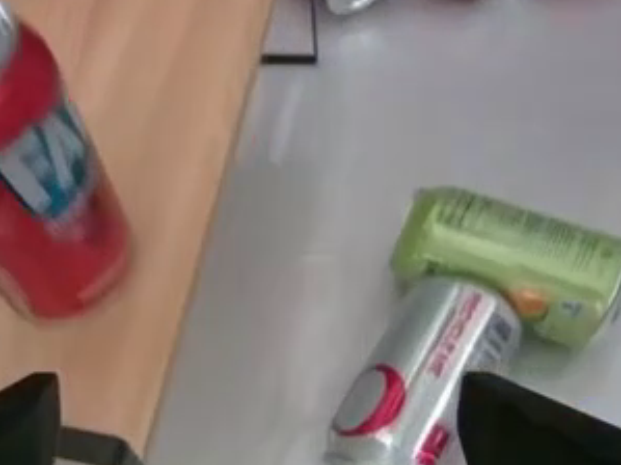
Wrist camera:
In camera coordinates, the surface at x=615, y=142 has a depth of 52.1 cm.
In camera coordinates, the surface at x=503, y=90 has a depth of 55.6 cm.
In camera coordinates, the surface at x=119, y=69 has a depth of 36.8 cm.
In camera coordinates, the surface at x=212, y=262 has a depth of 46.8 cm.
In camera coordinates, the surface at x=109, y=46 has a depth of 38.1 cm.
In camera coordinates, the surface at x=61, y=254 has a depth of 24.0 cm.
